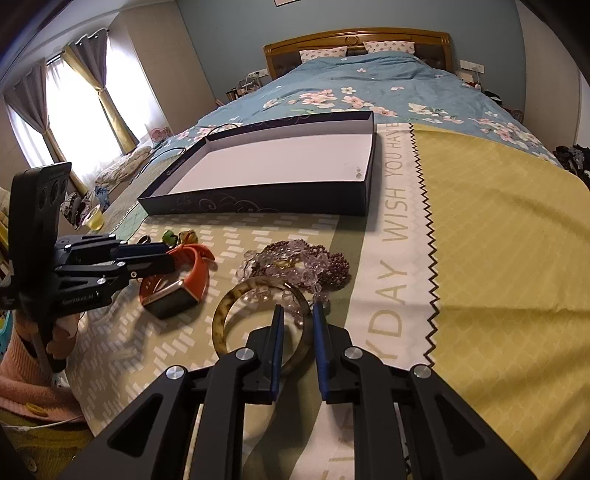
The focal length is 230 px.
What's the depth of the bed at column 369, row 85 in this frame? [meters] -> 0.788 meters.
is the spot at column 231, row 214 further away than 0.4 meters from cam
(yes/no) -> No.
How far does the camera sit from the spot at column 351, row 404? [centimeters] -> 9.2 centimeters.
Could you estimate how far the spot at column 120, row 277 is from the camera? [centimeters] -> 13.2 centimeters.
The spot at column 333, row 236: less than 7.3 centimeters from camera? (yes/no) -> No.
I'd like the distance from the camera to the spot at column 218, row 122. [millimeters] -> 993 millimeters.
